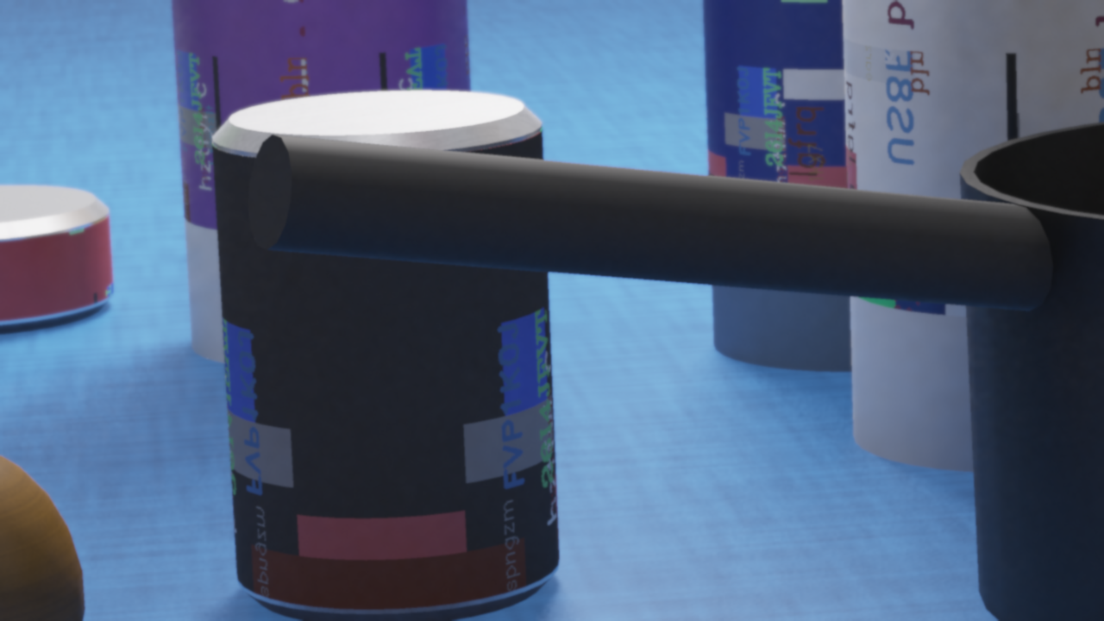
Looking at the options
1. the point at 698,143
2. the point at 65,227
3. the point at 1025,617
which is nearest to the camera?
the point at 1025,617

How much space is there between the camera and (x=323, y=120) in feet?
2.771

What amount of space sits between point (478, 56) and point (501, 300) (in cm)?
97.1

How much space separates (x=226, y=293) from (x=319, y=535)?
2.29 inches

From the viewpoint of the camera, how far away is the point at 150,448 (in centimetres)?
102.3

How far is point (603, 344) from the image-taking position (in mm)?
1134

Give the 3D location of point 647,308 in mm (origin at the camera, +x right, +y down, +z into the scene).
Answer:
(30, -1, 1186)

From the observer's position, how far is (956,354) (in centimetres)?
95.7

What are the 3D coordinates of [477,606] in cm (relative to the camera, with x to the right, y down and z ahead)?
(-1.7, 6.6, 84.4)

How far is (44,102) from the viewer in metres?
1.702

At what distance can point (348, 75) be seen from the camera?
3.608 feet

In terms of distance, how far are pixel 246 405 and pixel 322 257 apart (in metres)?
0.043

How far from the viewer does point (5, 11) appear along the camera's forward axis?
6.766 feet

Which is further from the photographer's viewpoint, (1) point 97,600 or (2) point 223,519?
(2) point 223,519

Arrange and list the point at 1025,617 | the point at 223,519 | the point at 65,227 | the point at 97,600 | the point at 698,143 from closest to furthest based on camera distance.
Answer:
the point at 1025,617 → the point at 97,600 → the point at 223,519 → the point at 65,227 → the point at 698,143

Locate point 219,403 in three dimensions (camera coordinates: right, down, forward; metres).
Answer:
(-0.094, 0.026, 1.075)

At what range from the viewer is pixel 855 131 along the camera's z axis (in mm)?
974

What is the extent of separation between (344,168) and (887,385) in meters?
0.290

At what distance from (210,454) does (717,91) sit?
19.0 centimetres

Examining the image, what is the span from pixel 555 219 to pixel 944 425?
25.3 cm

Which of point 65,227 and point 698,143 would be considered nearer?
point 65,227

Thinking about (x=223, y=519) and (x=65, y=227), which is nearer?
(x=223, y=519)

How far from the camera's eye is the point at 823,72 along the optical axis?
1.067m
